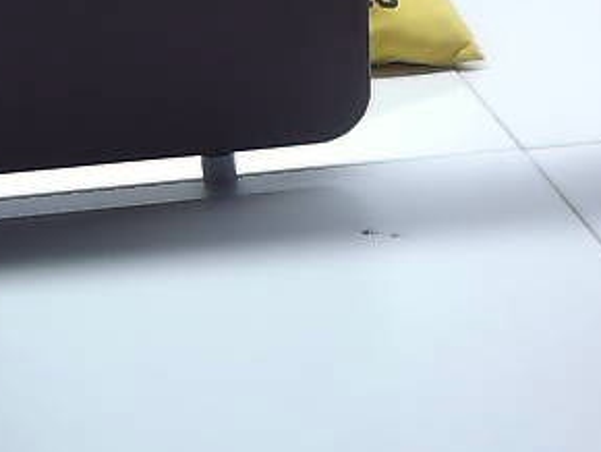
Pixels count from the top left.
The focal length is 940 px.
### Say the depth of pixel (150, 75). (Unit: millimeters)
601 mm.

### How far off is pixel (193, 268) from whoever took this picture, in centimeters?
53.0 cm.

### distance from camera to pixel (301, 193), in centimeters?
61.5 cm.

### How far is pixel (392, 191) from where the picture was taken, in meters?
0.610 m.

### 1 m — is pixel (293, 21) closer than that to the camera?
Yes.

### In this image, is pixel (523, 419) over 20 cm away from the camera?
Yes.

